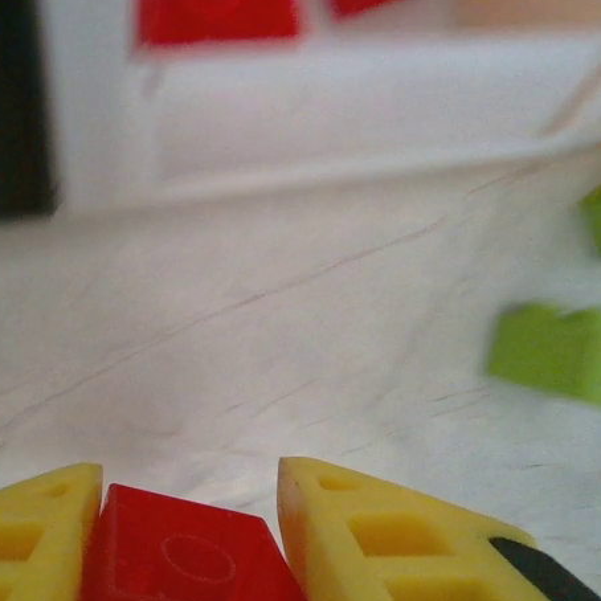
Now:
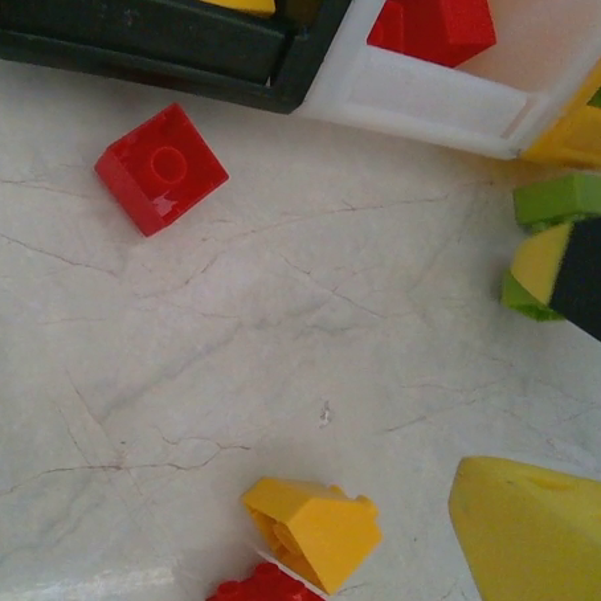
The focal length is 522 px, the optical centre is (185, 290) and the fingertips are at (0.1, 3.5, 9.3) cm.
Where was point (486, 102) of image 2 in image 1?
[497, 81]
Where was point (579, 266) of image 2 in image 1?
out of view
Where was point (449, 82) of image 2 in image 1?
[398, 70]
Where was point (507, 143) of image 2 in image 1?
[558, 141]
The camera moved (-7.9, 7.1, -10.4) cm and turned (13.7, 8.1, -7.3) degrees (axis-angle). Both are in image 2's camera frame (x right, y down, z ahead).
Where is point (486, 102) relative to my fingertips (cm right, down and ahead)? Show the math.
In image 1: (497, 81)
Lens distortion: small
Without the rotation = (497, 81) rotated by (-13.7, -8.1, 7.3) degrees = (404, 256)
Parallax in y = 256 - 102 = 154 px
Pixels from centre = 256 - 290 = -34 px
Depth = (focal length × move down - pixels from centre × move ahead) / parallax = (522 × 7.1 - (-34) × (-10.4)) / 154 = (3706.2 - 353.6) / 154 = 3352.6 / 154 = 21.8 cm
Right of the camera ≈ 12.7 cm
Down from the camera ≈ -8.0 cm
From the fingertips = (right, down, depth) - fingertips = (12.7, -8.0, 21.8) - (0.1, 3.5, 9.3) = (12.6, -11.5, 12.5) cm
Between the fingers? no
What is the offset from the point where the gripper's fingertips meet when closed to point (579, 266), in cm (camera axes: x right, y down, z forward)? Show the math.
In image 1: out of view, so can't triangulate
Estimated depth ≈ 20.8 cm
Right of the camera ≈ 15.9 cm
Down from the camera ≈ -1.0 cm
From the fingertips = (right, down, depth) - fingertips = (15.9, -1.0, 20.8) - (0.1, 3.5, 9.3) = (15.8, -4.5, 11.5) cm
Between the fingers? no
